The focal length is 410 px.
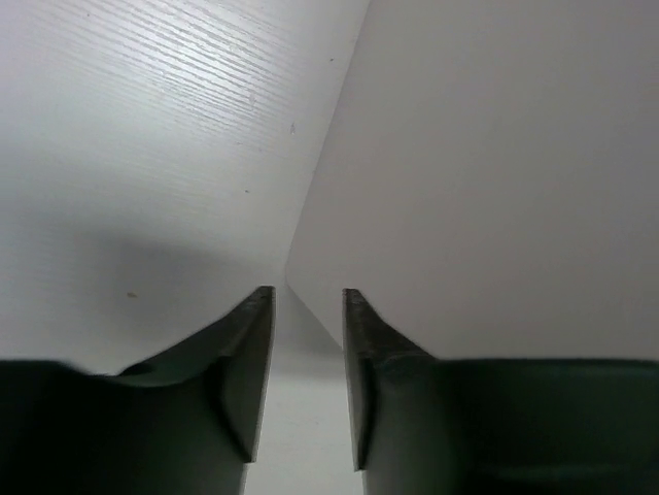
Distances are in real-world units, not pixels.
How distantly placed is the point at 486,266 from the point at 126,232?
211 millimetres

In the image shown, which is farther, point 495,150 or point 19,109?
point 19,109

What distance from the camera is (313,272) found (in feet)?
0.857

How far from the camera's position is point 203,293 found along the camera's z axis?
281mm

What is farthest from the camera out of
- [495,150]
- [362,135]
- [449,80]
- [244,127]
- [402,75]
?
[244,127]

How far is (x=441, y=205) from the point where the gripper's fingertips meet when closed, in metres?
0.070

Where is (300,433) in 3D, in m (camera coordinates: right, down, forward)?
(-0.019, 0.159, 0.352)

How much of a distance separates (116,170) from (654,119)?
0.249 meters

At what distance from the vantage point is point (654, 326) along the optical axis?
9.4 cm

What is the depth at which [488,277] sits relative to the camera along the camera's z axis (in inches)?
5.52

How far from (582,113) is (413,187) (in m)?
0.076

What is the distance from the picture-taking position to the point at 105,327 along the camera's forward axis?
0.262 metres

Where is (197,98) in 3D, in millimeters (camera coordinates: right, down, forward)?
(-76, -93, 244)

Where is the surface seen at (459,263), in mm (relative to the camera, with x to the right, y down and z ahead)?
(52, 5, 153)

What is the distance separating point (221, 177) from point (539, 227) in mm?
195

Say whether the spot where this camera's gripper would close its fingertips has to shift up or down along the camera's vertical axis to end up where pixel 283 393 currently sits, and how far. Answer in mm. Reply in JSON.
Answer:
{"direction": "down", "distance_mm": 100}

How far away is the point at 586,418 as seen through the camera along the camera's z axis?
33mm

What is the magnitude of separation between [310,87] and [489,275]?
0.611 feet

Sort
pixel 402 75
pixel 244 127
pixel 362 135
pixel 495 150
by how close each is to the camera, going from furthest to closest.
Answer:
pixel 244 127
pixel 362 135
pixel 402 75
pixel 495 150

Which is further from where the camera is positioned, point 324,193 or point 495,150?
point 324,193

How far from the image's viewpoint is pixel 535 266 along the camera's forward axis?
0.125 meters

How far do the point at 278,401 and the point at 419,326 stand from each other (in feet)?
0.667

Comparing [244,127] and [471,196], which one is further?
[244,127]

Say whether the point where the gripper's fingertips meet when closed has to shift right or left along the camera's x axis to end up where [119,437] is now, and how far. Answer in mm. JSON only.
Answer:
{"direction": "left", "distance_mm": 23}

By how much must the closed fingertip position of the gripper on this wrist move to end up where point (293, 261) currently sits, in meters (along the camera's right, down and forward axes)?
(-0.014, -0.010, 0.139)

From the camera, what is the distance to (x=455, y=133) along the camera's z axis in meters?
0.170

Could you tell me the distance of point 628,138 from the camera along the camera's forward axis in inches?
4.41
